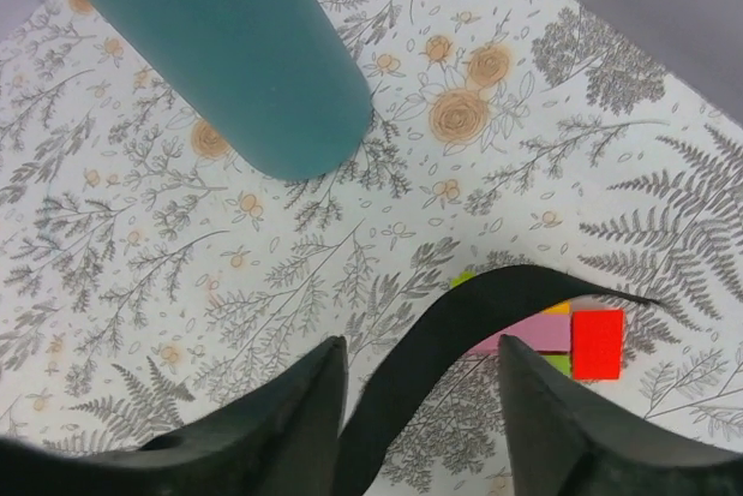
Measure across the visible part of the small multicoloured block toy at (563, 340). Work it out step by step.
Actual size ≈ 6.5 cm
Edge pixels: (498, 333), (621, 347)
Size in pixels = √((621 - 498)² + (347 - 333)²) = 124 px
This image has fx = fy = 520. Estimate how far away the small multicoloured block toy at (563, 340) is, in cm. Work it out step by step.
Depth = focal length × actual size / size in pixels = 520 × 6.5 / 124 = 27.3 cm
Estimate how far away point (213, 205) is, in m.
0.37
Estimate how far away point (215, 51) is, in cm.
23.7
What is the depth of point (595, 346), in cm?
27.5
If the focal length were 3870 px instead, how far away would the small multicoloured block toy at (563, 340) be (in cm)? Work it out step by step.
Depth = focal length × actual size / size in pixels = 3870 × 6.5 / 124 = 202.9 cm
